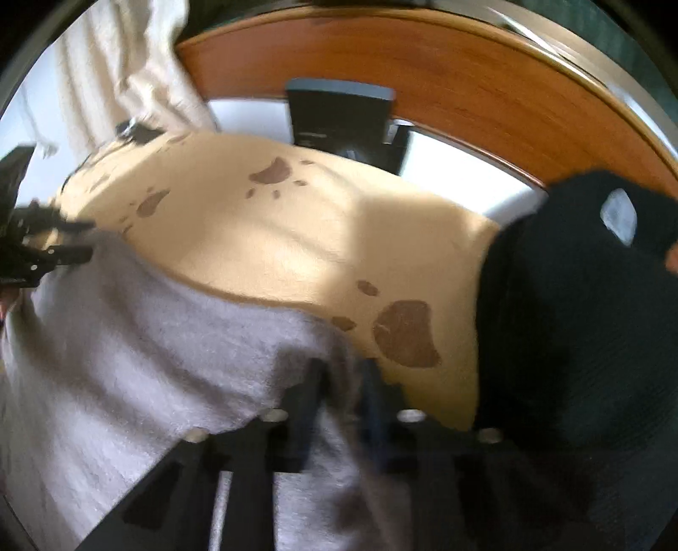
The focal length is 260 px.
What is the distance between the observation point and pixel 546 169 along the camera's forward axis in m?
0.138

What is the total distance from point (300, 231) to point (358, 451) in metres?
0.140

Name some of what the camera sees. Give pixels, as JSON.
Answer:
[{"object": "black garment", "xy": [572, 318]}]

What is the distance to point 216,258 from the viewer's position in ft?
0.526

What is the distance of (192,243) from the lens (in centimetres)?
16.8

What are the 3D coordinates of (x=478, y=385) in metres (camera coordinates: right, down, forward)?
(0.072, 0.046, 0.120)

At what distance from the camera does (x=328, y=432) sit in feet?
0.323

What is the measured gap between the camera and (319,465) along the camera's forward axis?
0.298 feet

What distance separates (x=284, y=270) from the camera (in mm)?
156

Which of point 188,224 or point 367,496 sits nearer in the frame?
point 367,496

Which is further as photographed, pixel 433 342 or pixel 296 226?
pixel 296 226

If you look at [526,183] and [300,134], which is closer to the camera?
[526,183]

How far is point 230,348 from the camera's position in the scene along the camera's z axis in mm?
119

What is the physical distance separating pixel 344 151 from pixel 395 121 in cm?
5.9

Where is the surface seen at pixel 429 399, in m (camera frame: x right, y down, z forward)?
(0.043, 0.050, 0.118)

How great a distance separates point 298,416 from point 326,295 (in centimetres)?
8.1

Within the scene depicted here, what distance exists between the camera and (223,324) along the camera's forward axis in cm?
12.6

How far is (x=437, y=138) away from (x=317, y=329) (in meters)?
0.184
